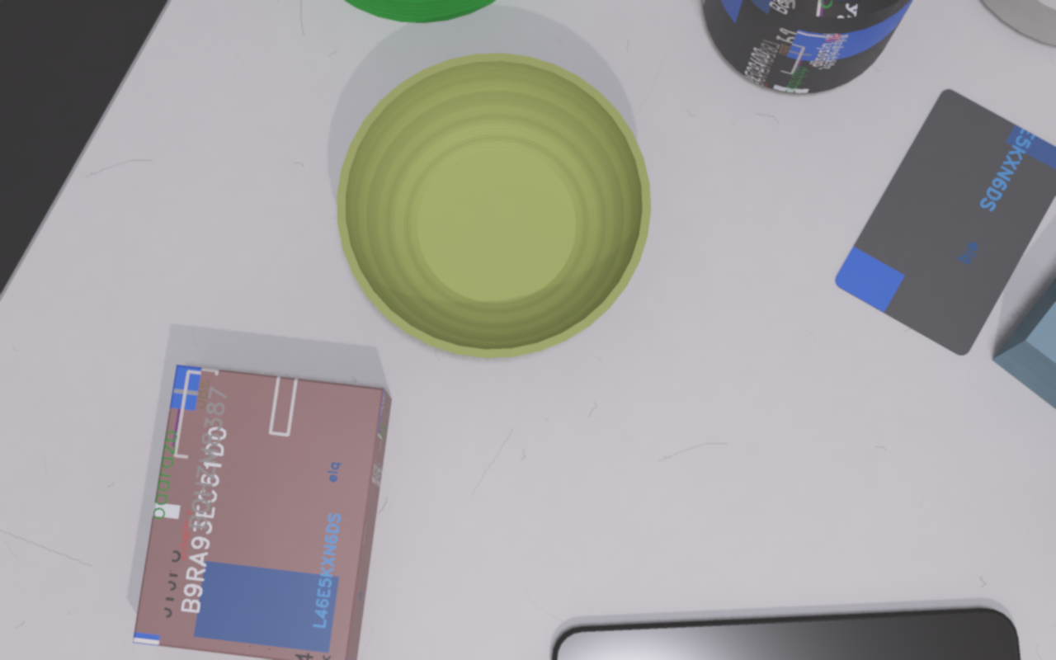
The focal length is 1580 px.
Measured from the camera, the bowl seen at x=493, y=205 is 57.2 cm away.
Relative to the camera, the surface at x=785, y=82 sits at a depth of 56.6 cm.
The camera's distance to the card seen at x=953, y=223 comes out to 57.2 cm.
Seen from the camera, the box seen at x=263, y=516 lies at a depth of 52.9 cm.
